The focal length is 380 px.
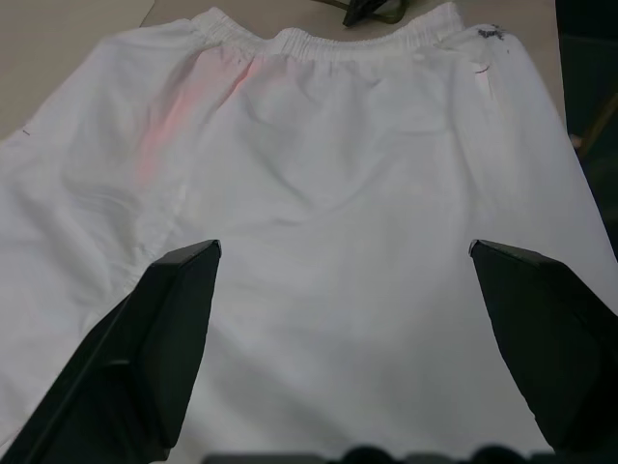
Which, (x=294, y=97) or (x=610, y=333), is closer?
(x=610, y=333)

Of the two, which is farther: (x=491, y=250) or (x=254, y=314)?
(x=254, y=314)

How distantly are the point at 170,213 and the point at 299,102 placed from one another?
11.7cm

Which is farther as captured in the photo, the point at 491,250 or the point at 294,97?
the point at 294,97

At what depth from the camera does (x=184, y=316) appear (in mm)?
77

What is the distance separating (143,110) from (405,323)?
0.25 m

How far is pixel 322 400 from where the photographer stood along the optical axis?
169 millimetres

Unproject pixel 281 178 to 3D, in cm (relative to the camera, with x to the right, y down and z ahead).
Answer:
(-1.6, -3.5, 24.0)

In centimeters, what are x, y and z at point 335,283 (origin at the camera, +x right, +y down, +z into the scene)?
(1.5, 2.5, 19.7)

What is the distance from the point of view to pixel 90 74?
33.8 cm

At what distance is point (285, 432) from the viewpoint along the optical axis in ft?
0.53

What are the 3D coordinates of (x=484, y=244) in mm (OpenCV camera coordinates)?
(47, 2, 101)

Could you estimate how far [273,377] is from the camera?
0.581 feet

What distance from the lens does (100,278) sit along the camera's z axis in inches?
8.53

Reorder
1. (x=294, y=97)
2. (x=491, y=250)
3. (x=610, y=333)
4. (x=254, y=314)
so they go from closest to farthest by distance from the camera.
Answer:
(x=610, y=333), (x=491, y=250), (x=254, y=314), (x=294, y=97)

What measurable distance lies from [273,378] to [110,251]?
12.9cm

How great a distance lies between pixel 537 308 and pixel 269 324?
13.8 cm

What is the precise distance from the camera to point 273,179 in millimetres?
240

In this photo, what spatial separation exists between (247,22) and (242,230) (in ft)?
0.70

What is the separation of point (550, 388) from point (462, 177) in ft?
0.52

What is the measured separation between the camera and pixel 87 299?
0.684 ft

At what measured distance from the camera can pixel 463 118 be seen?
9.10 inches

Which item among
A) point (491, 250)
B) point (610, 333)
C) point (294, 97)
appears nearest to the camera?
point (610, 333)
